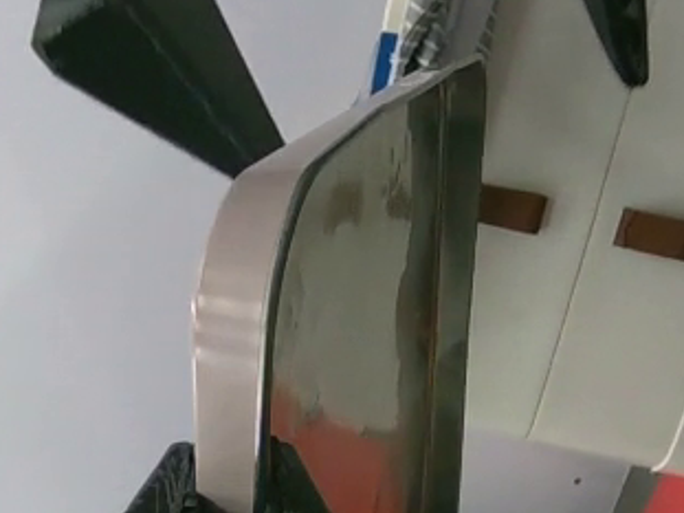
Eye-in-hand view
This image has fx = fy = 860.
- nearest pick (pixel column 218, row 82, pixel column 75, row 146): Pixel column 218, row 82.
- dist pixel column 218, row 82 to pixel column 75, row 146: 56.0 centimetres.
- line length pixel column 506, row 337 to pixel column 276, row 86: 30.5 centimetres.
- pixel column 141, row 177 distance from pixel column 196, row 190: 4.8 centimetres.
